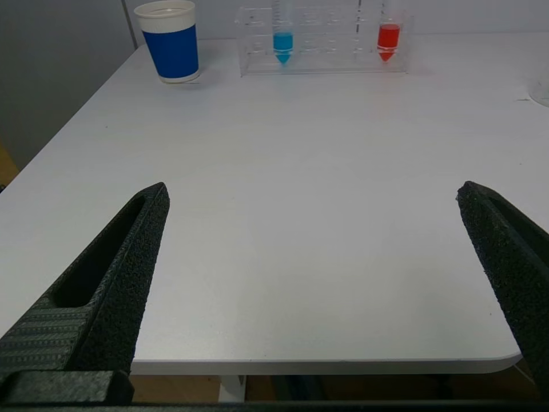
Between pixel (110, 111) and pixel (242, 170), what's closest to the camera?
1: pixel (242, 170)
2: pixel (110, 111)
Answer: 1
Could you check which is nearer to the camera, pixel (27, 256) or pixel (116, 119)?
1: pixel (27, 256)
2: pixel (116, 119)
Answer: 1
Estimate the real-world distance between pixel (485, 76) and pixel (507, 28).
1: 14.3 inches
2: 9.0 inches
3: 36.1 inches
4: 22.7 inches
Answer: 2
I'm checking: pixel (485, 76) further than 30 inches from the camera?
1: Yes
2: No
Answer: 2
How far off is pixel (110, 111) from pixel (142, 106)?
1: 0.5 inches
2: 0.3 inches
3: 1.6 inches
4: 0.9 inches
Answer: 3
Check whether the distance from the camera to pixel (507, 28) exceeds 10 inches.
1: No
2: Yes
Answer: 2
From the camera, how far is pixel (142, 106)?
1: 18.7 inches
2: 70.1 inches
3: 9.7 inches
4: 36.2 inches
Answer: 1
